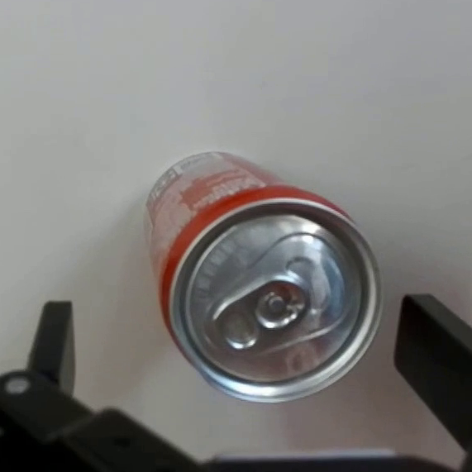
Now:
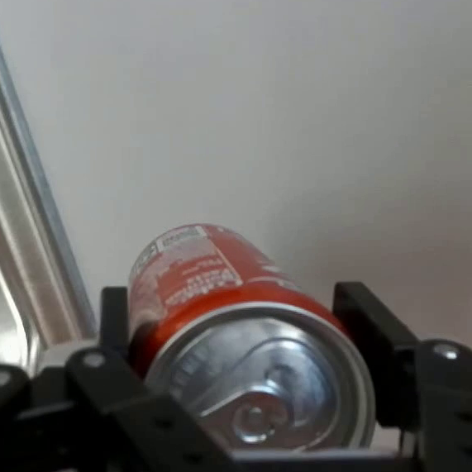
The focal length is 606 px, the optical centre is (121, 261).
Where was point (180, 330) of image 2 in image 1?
moved
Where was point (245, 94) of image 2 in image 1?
hidden
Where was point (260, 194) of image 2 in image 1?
[187, 378]
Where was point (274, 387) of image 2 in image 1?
moved
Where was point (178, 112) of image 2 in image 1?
[99, 273]
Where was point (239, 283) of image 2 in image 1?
moved
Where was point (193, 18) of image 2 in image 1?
[126, 173]
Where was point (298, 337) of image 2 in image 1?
moved
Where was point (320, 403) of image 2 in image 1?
moved
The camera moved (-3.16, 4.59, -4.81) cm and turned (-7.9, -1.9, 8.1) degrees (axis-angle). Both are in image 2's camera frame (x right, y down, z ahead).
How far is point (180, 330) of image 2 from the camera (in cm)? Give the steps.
Same point in image 1: it moved, so can't triangulate
Estimated depth ~ 14.0 cm
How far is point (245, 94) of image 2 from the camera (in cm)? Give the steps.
Same point in image 1: hidden, so can't triangulate
Estimated depth ~ 30.7 cm
